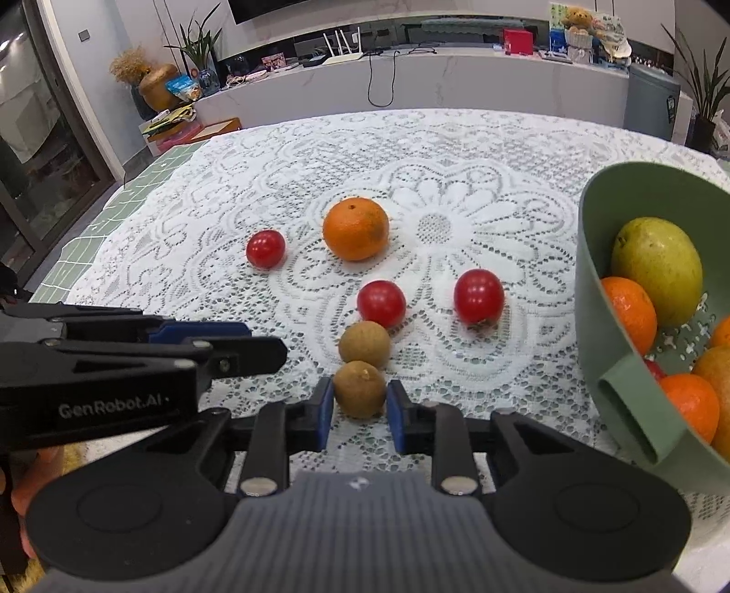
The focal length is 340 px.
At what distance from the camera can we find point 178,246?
1.071 feet

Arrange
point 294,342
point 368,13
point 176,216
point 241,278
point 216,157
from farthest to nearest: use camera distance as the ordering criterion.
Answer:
point 368,13 → point 216,157 → point 176,216 → point 241,278 → point 294,342

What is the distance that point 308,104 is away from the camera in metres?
1.59

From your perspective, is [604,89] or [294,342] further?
[604,89]

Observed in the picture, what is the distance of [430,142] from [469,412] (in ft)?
1.03

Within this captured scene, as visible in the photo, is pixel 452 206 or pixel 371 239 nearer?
pixel 371 239

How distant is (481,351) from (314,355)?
9.9 cm

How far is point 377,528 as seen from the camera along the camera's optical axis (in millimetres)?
46

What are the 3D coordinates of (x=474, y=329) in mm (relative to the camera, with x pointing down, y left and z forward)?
(13, -68, 195)

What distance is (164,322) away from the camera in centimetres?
15.9

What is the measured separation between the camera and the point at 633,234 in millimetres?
143

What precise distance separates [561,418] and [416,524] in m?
0.14

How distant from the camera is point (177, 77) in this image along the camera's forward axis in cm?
168.1

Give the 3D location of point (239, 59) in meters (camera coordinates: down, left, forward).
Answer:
(-1.623, 0.785, 1.706)

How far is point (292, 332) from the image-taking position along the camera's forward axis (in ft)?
0.72

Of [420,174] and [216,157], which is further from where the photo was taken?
[216,157]

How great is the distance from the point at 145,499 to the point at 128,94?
120.89 inches

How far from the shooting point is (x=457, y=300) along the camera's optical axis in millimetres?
191

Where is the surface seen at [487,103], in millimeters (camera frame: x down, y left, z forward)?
(-953, -598, 1317)

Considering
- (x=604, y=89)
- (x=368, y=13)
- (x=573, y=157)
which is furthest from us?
(x=368, y=13)

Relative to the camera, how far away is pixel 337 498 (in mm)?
53

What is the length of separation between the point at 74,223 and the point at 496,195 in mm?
2887

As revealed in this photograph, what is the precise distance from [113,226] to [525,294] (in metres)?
0.56
